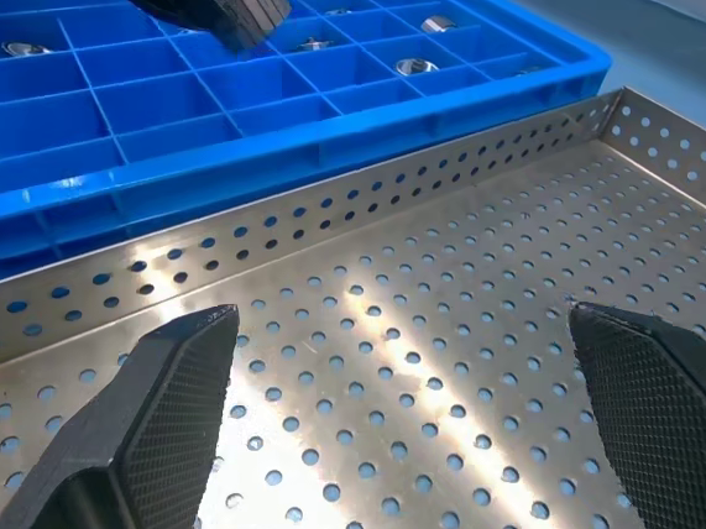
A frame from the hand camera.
how far away is the point at (522, 397) from the point at (502, 27)
Give it in centimeters.
Answer: 35.8 centimeters
Relative to the camera, is the point at (233, 105) farther off than the point at (522, 397)? Answer yes or no.
Answer: yes
How far is the point at (110, 218) from where the picture was taken in centimeters?
Answer: 21.9 centimeters
Please report the distance between the lens and the point at (320, 19). Give it in centimeters.
Answer: 41.7 centimeters
Give me the range from the camera to the point at (523, 99). Give it in centimeters.
Answer: 31.8 centimeters
Give me the range from the camera to the point at (539, 375). Give it in centimeters.
Answer: 23.3 centimeters
distance from camera to the point at (502, 27) in centimeters?
Answer: 44.3 centimeters
